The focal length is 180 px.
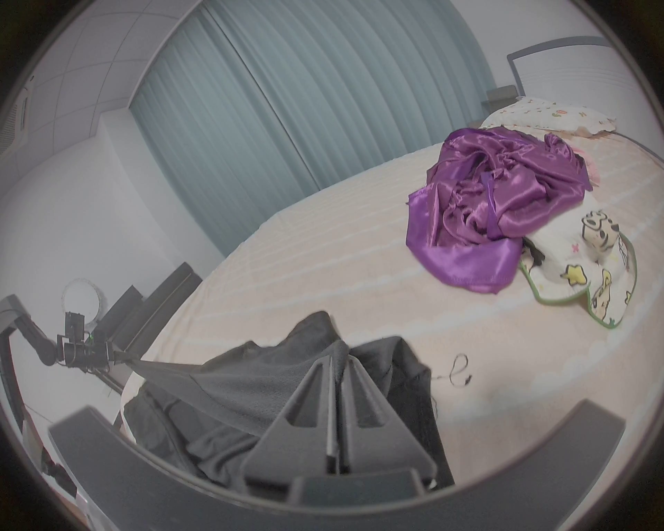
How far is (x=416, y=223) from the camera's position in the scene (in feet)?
0.729

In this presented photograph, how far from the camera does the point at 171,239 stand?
1.623 meters

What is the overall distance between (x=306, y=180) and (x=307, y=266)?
132.9cm

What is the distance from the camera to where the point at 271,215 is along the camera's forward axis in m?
1.713

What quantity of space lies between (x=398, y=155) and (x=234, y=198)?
1.592 meters

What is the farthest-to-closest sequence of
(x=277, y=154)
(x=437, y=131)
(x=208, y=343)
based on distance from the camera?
(x=277, y=154)
(x=437, y=131)
(x=208, y=343)

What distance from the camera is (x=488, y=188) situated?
0.419 feet

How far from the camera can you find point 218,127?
121.8 cm

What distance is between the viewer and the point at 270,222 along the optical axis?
1.100 metres

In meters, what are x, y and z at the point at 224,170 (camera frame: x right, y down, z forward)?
(-1.057, -0.936, 1.474)

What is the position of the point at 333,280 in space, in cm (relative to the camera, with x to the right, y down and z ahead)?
(0.2, 2.3, 27.1)

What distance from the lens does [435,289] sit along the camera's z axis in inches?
6.71

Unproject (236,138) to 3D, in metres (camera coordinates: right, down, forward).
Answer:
(-0.856, -1.142, 1.275)

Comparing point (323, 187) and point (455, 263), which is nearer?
point (455, 263)

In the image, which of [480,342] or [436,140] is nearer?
[480,342]

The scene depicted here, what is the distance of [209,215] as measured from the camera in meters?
1.821

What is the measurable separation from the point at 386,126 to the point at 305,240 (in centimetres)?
122.3

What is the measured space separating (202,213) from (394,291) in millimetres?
2383

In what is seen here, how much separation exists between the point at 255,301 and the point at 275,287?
0.050m

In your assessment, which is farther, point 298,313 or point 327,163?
point 327,163

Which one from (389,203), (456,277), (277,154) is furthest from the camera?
(277,154)

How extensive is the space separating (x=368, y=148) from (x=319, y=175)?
1.474 feet

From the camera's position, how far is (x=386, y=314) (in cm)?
17.8
